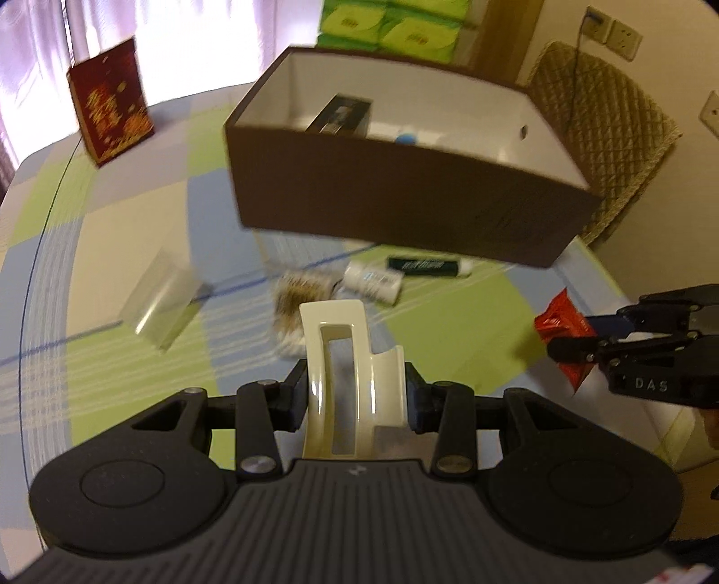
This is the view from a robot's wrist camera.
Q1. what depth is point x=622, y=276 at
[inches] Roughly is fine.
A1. Approximately 28 in

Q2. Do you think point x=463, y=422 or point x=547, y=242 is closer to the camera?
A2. Point x=463, y=422

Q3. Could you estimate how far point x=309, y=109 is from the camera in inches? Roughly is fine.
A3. Approximately 17 in

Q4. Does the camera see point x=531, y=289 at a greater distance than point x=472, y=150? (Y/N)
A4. N

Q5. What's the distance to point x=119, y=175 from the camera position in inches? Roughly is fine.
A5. Approximately 14 in

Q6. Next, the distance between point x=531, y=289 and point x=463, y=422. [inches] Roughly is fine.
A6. Approximately 12 in

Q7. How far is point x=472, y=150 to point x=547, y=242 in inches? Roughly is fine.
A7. Approximately 7 in

